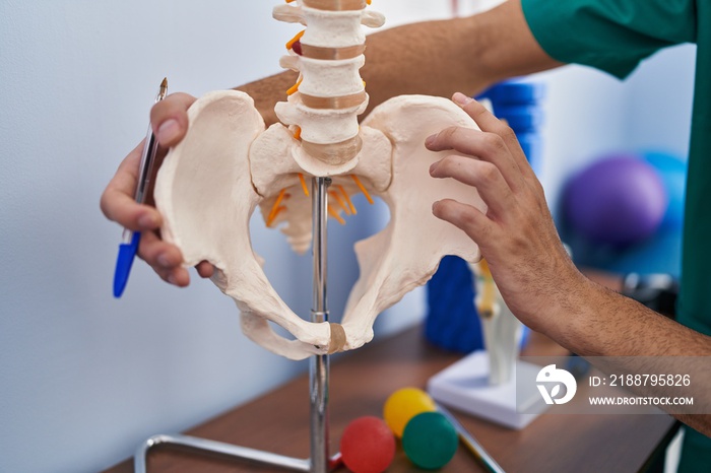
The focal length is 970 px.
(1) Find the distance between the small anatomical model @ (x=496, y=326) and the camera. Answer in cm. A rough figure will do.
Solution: 103 cm
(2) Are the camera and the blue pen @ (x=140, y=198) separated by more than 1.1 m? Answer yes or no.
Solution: No
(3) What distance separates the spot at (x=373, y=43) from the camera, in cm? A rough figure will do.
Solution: 91 cm
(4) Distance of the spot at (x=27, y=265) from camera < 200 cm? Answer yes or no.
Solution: Yes
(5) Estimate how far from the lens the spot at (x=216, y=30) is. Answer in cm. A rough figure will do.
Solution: 92 cm
